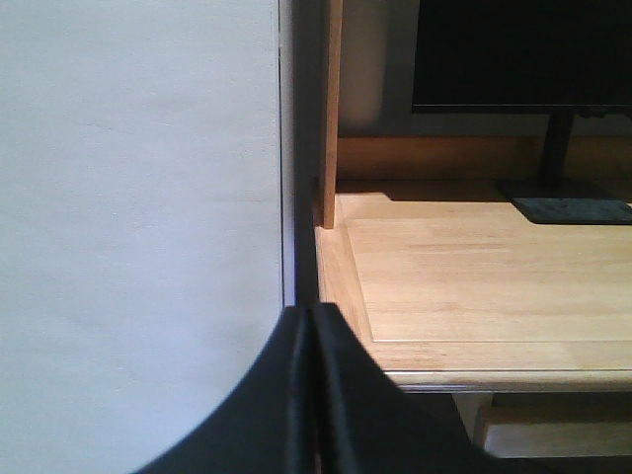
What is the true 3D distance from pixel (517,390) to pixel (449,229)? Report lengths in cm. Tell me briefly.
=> Roughly 30.2cm in a straight line.
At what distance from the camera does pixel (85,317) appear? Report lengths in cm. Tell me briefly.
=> Looks like 76.3cm.
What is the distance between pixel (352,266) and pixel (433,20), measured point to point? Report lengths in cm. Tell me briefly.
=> About 35.3cm.
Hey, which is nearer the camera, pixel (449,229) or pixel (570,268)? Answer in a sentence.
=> Pixel (570,268) is closest.
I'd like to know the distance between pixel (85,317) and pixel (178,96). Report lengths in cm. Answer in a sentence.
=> It comes to 38.2cm.
